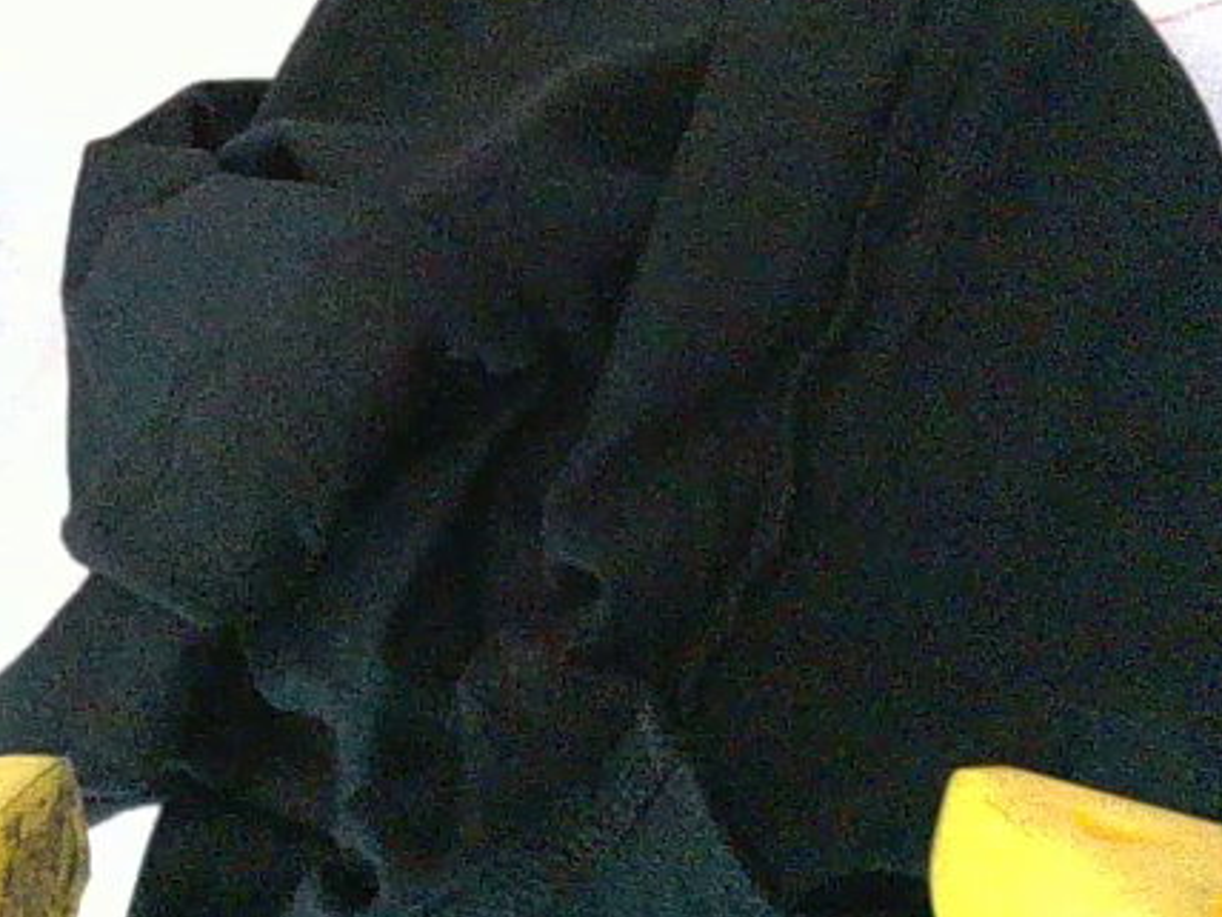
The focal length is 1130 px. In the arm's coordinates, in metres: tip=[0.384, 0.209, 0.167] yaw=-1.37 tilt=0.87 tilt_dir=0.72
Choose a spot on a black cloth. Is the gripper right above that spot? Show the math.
Black cloth: at (666, 412)
Going straight down, the gripper lands at: (788, 774)
Gap right in the picture ≈ -0.013 m
Gap up in the picture ≈ 0.053 m
Picture right, in the arm's axes = (cos(yaw), sin(yaw)) = (cos(-1.37), sin(-1.37)) = (0.199, -0.980)
Picture up, in the arm's axes = (-sin(yaw), cos(yaw)) = (0.980, 0.199)
Move = gap right × picture right + gap up × picture up = -0.013 × (0.199, -0.980) + 0.053 × (0.980, 0.199) = (0.049, 0.023) m
Goal = tip + move = (0.384, 0.209) + (0.049, 0.023) = (0.433, 0.232) m
Length of the move = √(0.049² + 0.023²) = 0.054 m
Lined up (within 0.02 m)? 0.054 ≥ 0.02, so no
